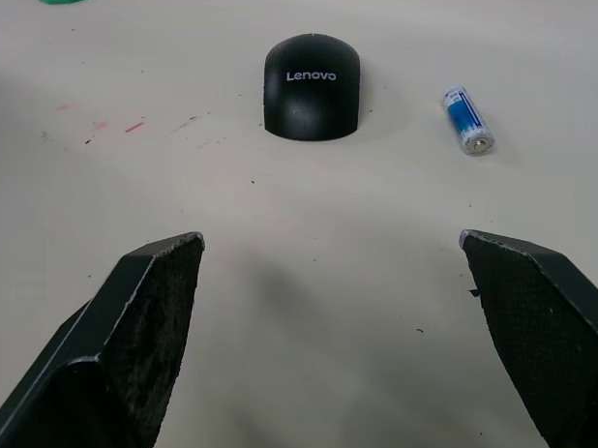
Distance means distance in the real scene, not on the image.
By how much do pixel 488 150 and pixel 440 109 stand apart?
43 millimetres

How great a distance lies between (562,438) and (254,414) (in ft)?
0.25

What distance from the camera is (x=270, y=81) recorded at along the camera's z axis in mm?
206

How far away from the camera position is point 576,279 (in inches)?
2.66

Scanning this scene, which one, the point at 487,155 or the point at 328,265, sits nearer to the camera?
the point at 328,265

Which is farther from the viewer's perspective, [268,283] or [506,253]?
[268,283]

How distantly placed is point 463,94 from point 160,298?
0.629ft

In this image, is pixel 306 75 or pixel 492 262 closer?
pixel 492 262

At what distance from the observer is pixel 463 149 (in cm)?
19.1

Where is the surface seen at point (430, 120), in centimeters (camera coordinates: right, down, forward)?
(7.4, -5.8, 21.3)

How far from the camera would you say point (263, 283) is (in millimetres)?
142

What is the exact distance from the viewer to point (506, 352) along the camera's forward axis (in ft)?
0.27

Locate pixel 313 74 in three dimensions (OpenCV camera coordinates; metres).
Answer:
(0.007, -0.079, 0.199)

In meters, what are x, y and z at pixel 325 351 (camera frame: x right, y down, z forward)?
(0.009, 0.042, 0.125)

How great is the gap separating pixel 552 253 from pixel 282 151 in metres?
0.15

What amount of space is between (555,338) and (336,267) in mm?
87

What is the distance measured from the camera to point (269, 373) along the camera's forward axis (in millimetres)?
119

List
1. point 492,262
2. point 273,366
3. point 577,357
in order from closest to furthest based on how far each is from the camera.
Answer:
point 577,357, point 492,262, point 273,366

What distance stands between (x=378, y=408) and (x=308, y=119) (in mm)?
139

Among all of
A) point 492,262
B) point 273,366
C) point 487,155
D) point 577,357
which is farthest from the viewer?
point 487,155

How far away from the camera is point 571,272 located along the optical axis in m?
0.07

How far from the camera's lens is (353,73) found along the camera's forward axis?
21.0cm

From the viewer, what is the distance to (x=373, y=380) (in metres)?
0.12
